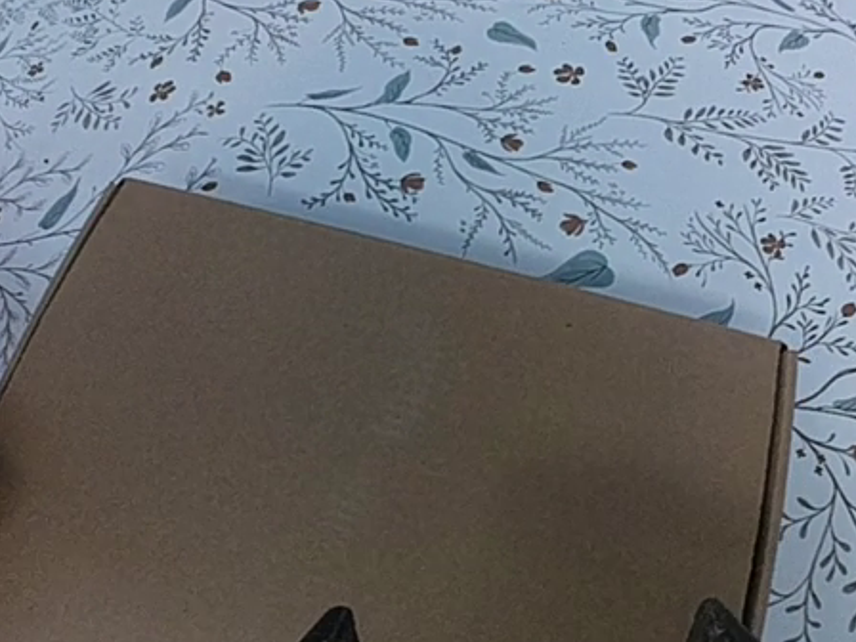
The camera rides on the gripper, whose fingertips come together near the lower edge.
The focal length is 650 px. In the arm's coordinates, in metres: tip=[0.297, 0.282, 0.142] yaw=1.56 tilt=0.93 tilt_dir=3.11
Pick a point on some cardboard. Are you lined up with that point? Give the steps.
Cardboard: at (264, 419)
Where the gripper would land if it went straight down: (515, 632)
Gap right in the image ≈ -0.075 m
Gap up in the image ≈ 0.059 m
Image right, in the arm's axes = (cos(yaw), sin(yaw)) = (cos(1.56), sin(1.56)) = (0.011, 1.000)
Image up, in the arm's axes = (-sin(yaw), cos(yaw)) = (-1.000, 0.011)
Move = gap right · image right + gap up · image up = -0.075 · (0.011, 1.000) + 0.059 · (-1.000, 0.011) = (-0.060, -0.074) m
Target = tip + move = (0.297, 0.282) + (-0.060, -0.074) = (0.237, 0.208) m
Length of the move = √((-0.060)² + (-0.074)²) = 0.095 m
Lined up (within 0.02 m)? 0.095 ≥ 0.02, so no
